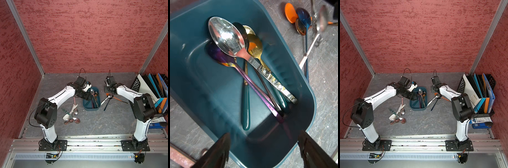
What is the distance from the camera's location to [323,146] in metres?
0.25

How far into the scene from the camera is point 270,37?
0.16 metres

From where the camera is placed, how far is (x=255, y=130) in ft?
0.67

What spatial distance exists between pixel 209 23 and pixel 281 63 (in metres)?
0.13

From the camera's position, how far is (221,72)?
0.19 metres

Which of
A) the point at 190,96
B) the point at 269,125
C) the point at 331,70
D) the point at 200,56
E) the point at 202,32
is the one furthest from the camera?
the point at 331,70

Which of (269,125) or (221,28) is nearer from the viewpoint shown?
(221,28)

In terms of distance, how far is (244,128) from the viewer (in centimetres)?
19.5

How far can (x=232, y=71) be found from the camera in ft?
0.64

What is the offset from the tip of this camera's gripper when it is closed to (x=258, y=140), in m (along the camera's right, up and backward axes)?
(0.000, -0.062, -0.105)

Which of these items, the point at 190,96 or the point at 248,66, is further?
the point at 248,66

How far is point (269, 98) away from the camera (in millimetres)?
204

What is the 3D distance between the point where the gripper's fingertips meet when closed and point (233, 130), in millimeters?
108

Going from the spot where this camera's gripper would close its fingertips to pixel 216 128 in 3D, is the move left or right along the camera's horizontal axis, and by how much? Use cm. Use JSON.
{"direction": "left", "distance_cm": 6.4}

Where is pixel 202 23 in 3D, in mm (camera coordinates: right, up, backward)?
(-74, 82, -146)

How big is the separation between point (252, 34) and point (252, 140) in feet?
0.66

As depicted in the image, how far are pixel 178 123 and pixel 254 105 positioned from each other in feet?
0.43

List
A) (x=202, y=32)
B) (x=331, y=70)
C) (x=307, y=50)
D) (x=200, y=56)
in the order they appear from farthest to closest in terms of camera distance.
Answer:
(x=331, y=70) > (x=307, y=50) > (x=200, y=56) > (x=202, y=32)

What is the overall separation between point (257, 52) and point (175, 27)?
117 millimetres

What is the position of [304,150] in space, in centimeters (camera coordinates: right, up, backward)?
(4.5, -5.6, -8.0)

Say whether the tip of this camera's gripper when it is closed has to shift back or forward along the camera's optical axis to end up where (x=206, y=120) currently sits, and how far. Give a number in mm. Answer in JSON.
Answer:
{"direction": "forward", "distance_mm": 43}

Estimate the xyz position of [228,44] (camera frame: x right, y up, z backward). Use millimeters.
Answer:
(-40, 60, -158)

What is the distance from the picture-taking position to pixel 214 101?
187 mm

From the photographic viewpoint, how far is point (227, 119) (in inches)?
7.49

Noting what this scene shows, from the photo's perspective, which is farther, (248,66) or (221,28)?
(248,66)

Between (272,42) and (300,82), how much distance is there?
0.09 meters

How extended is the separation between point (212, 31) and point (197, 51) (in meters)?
0.06
